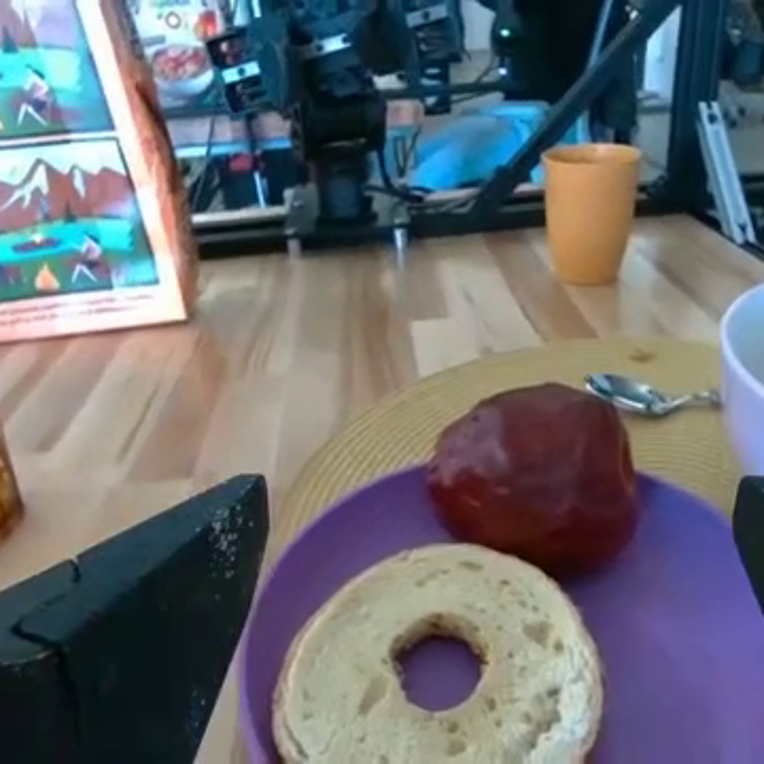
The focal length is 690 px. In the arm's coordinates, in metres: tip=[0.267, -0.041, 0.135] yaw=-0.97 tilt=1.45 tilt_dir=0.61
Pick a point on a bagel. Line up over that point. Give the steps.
Bagel: at (465, 593)
Spot straight below the gripper: below the image
Gap right in the image: about -0.013 m
Gap up in the image: about 0.102 m
Image right, in the arm's axes = (cos(yaw), sin(yaw)) = (cos(-0.97), sin(-0.97)) = (0.565, -0.825)
Image up, in the arm's axes = (-sin(yaw), cos(yaw)) = (0.825, 0.565)
Move = gap right * image right + gap up * image up = -0.013 * (0.565, -0.825) + 0.102 * (0.825, 0.565) = (0.077, 0.068) m
Goal = tip + move = (0.267, -0.041) + (0.077, 0.068) = (0.344, 0.027) m
Distance to move = sqrt(0.077^2 + 0.068^2) = 0.103 m
Lined up before moving (within 0.02 m)? 0.103 >= 0.02, so no
